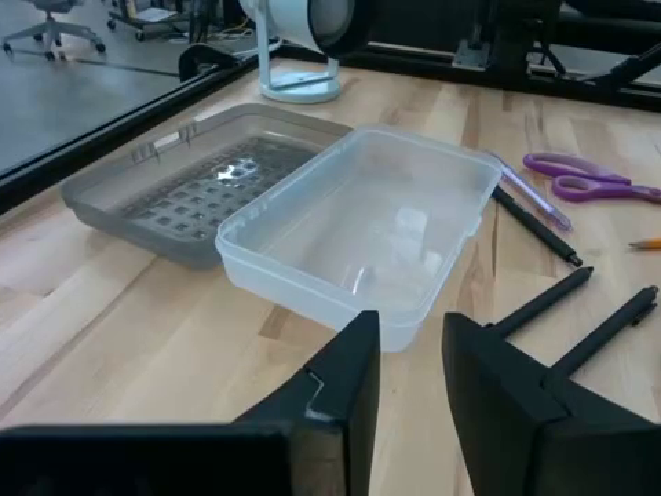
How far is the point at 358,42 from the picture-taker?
20.90 inches

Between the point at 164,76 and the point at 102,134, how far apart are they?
3149 millimetres

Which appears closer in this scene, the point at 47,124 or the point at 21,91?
the point at 47,124

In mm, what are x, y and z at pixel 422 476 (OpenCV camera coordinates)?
(41, 102, 194)

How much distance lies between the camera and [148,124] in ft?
1.596

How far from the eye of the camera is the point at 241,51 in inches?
25.12

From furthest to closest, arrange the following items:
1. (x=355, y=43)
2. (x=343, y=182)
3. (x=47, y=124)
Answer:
(x=47, y=124) > (x=355, y=43) > (x=343, y=182)

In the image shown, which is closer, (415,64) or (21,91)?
(415,64)

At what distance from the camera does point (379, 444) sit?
8.16 inches

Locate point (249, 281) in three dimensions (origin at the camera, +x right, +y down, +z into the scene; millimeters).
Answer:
(-49, 21, 282)

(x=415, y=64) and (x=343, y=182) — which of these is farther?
(x=415, y=64)

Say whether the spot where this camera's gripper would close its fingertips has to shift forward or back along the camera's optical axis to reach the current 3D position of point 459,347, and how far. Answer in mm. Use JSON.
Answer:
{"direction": "back", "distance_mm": 20}

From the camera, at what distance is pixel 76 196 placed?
0.330 meters

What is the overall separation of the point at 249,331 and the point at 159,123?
0.328 metres

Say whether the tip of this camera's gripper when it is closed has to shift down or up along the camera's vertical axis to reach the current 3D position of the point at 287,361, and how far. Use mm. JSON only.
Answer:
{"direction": "down", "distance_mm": 42}

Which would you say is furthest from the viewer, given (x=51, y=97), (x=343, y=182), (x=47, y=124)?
(x=51, y=97)

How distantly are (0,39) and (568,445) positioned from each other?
15.345 feet

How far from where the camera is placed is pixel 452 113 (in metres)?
0.555

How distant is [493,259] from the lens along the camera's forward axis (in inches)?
12.51

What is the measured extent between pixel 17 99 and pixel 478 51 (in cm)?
304.0

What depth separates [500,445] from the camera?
0.069 meters

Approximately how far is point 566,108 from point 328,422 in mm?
652

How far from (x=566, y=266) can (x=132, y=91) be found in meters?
3.206

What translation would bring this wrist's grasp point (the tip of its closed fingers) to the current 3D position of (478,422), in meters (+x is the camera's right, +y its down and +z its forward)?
(0.007, 0.011, -0.030)

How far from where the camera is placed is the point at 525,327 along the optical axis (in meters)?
0.265

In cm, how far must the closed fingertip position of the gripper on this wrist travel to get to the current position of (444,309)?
17.8

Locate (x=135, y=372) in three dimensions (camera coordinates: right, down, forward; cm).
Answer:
(-10.1, 6.5, 24.2)
